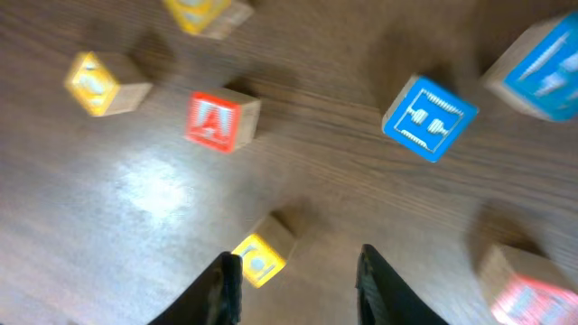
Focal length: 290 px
In the camera image, the cube @ (223, 109) is present on which side of the block @ (428, 116): right or left?

Left

If a reach ended at the block @ (428, 116) instead of the cube @ (223, 109), which way must the arm go to fix it, left or right?

Left

